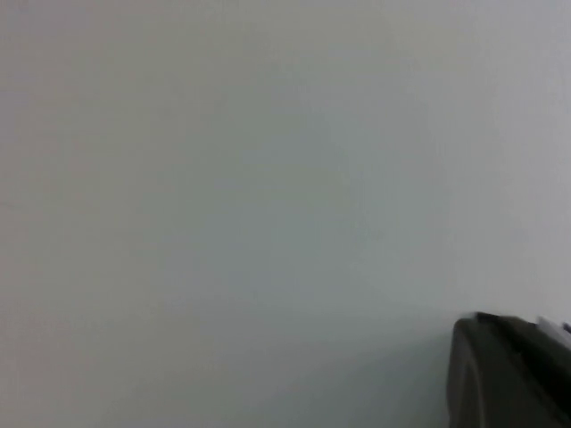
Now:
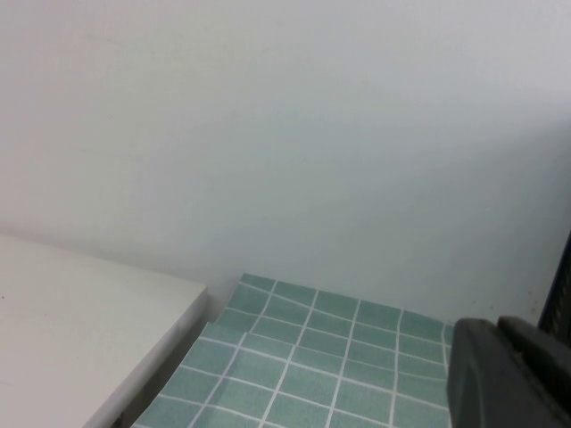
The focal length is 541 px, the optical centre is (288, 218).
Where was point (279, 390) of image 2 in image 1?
out of view
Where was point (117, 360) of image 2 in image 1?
out of view
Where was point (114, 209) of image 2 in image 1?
out of view
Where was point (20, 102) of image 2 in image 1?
out of view
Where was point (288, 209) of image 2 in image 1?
out of view
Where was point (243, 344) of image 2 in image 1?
out of view
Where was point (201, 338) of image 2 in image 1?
out of view
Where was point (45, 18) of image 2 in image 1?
out of view
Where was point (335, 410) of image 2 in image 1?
out of view
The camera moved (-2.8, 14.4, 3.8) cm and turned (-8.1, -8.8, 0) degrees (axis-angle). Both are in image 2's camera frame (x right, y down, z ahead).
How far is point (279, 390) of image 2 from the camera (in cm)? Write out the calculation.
In image 1: out of view, so can't triangulate
Depth ≈ 40.1 cm
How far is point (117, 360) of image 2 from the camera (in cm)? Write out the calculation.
In image 1: out of view, so can't triangulate
Depth ≈ 41.4 cm
